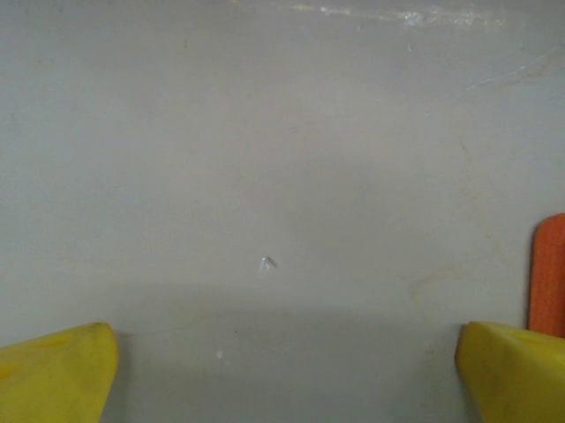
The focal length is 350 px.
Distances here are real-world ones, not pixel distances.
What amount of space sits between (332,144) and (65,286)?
8.9cm

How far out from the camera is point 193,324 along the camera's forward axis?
0.326 ft

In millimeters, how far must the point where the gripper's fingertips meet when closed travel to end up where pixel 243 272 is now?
22

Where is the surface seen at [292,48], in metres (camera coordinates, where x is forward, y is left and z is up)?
(0.093, -0.003, 0.044)

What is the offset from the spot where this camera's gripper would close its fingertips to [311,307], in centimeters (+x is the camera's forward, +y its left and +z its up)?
(0.2, -0.6, 0.8)

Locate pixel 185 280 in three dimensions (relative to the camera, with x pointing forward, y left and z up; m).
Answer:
(0.099, 0.028, -0.020)

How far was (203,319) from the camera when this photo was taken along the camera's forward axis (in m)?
0.099

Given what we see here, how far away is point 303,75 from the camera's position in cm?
9.3

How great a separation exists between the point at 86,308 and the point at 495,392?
4.40 inches

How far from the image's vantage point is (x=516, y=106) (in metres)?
0.088

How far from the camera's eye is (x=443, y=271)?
0.091m

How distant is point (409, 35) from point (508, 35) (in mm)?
24

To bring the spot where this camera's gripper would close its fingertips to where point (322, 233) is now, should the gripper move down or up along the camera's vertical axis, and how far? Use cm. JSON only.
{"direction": "up", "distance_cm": 2.9}

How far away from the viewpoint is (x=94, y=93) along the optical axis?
3.93 inches

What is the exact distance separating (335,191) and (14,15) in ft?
0.351

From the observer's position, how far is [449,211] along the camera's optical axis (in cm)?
9.1

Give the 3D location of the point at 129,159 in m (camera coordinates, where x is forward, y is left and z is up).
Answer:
(0.099, 0.044, 0.015)

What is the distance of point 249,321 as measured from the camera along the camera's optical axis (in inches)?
3.84

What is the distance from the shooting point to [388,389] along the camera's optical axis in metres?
0.094

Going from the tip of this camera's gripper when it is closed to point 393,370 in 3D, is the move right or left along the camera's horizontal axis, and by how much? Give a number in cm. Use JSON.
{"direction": "right", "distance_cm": 2.8}

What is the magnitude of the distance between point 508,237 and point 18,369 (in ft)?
0.384

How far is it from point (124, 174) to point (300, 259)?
56mm
